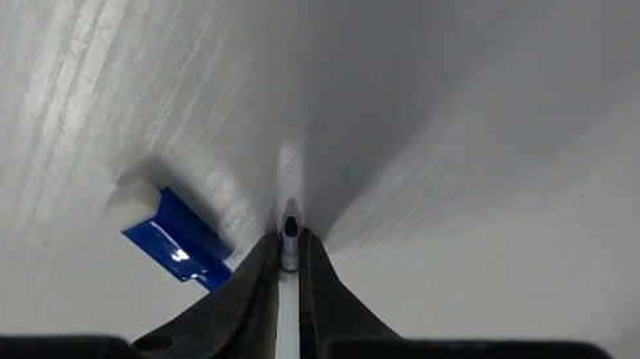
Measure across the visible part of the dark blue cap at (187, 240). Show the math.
True span ≈ 1.6 cm
Edges: (163, 267), (205, 222)
Apparent span = sqrt((205 - 163)^2 + (267 - 222)^2) = 62 px
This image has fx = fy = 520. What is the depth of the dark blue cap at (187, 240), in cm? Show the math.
Depth = focal length * true span / apparent span = 520 * 1.6 / 62 = 13.4 cm
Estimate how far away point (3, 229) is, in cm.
14.1
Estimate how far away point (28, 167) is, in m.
0.128
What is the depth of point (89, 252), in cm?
14.9
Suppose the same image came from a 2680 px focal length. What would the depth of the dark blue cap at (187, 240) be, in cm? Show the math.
Depth = focal length * true span / apparent span = 2680 * 1.6 / 62 = 69.2 cm
